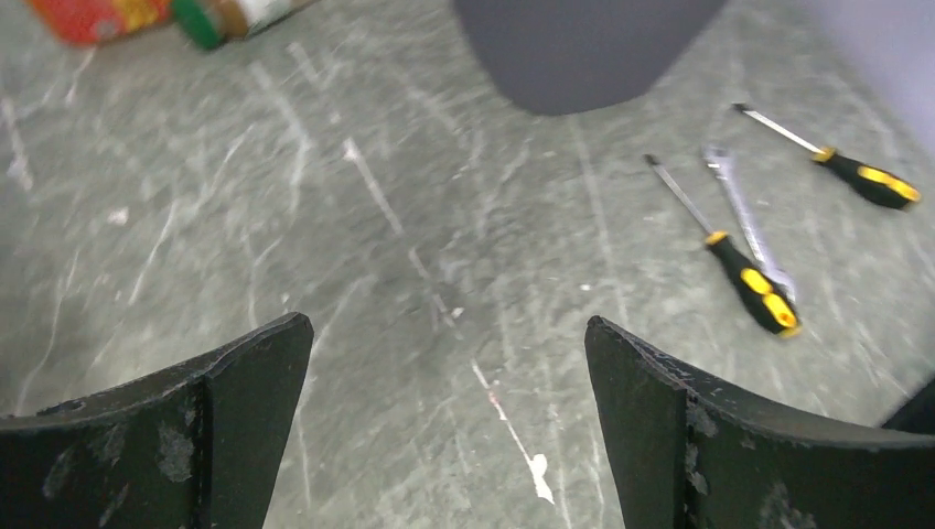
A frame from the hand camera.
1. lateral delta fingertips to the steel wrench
Right by 25.7 centimeters.
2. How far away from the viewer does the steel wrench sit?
47.5 centimeters.
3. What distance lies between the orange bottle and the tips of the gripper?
41.6 centimeters.
